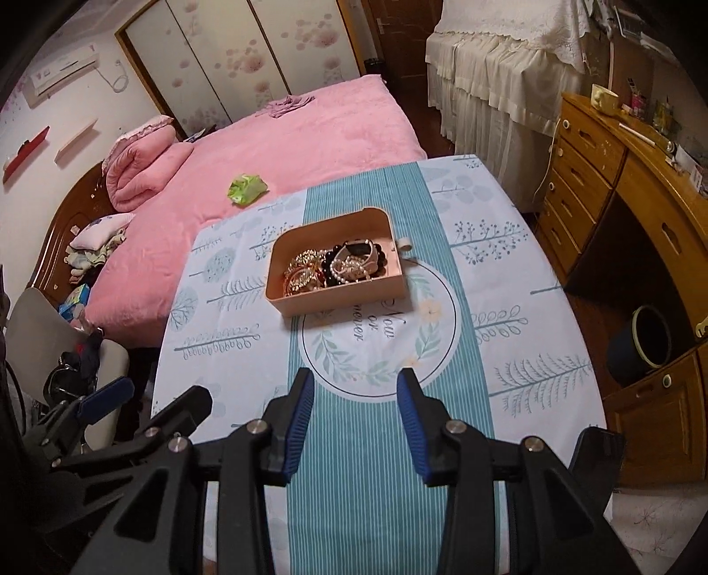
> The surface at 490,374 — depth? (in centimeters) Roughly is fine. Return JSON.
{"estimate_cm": 26}
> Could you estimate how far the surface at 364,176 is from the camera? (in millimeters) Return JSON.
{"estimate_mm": 493}
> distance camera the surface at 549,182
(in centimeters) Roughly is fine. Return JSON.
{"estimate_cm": 84}
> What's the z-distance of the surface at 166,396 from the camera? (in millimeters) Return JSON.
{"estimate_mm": 354}
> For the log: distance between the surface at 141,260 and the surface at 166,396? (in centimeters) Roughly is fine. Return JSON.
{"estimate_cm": 87}
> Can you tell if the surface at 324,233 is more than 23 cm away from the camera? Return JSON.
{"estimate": true}
